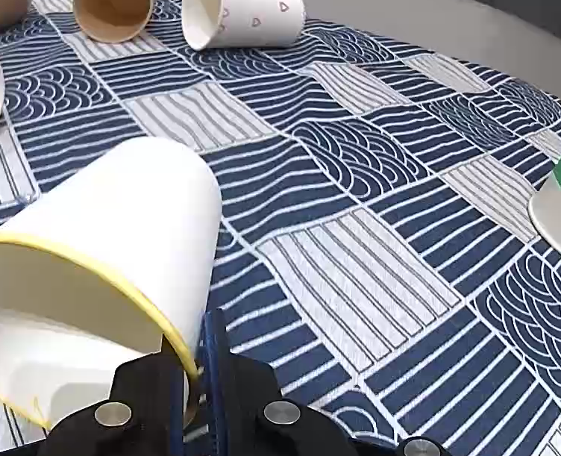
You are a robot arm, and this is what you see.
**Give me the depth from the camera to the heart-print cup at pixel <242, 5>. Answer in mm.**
approx. 333 mm

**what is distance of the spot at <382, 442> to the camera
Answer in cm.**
approx. 14.9 cm

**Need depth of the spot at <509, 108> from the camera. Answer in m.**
approx. 0.412 m

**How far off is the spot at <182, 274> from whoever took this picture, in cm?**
approx. 11.3 cm

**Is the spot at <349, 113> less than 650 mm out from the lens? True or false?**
true

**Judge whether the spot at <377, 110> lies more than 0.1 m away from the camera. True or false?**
true

